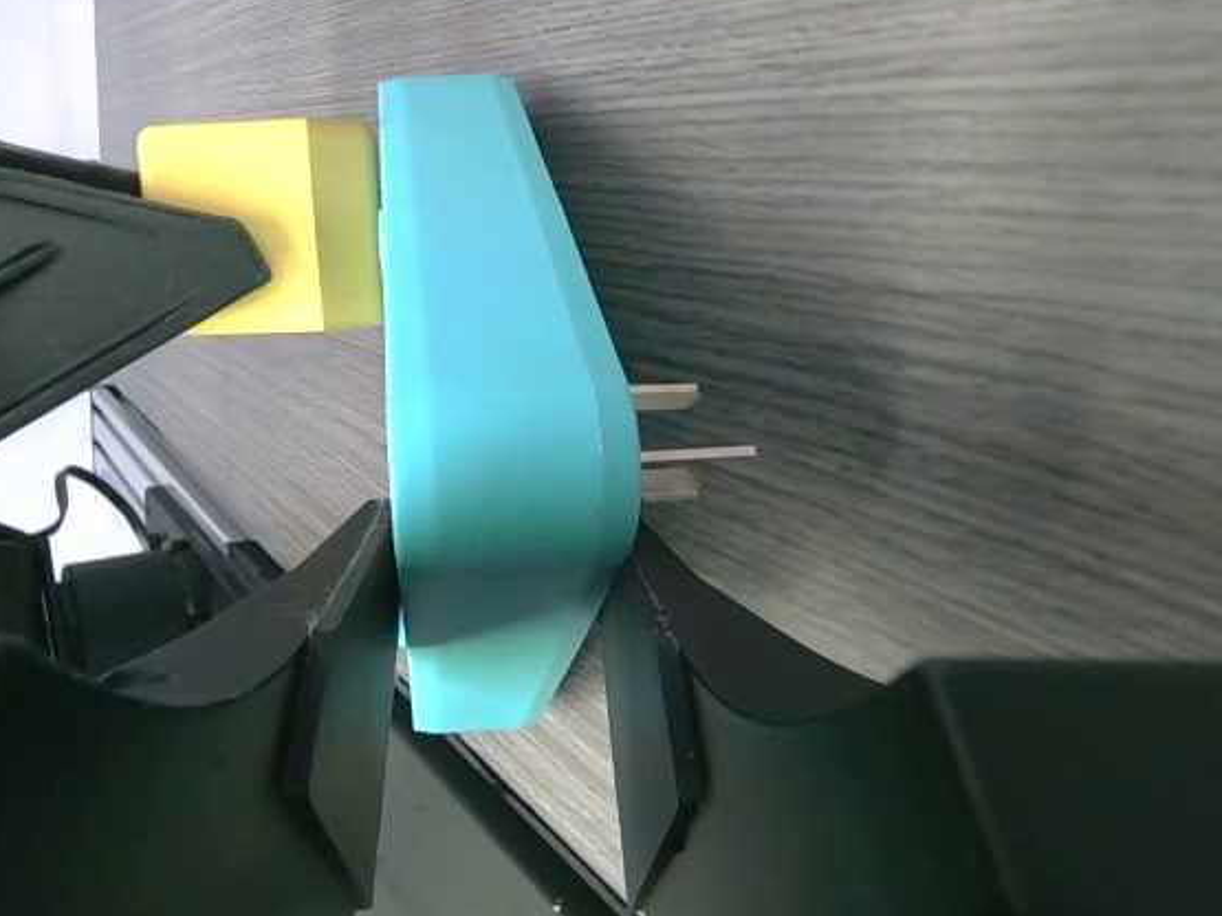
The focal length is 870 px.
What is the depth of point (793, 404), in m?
0.149
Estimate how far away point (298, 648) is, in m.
0.084
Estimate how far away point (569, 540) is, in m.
0.109
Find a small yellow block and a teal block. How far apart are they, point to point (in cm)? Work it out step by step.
Small yellow block: at (293, 179), depth ≈ 16.2 cm
Teal block: at (509, 415), depth ≈ 10.5 cm
Gap across the image ≈ 6.1 cm
Depth gap = 16.2 - 10.5 = 5.7 cm
Distance = √(gap across the image² + depth gap²) = √(6.1² + 5.7²) = 8.3 cm
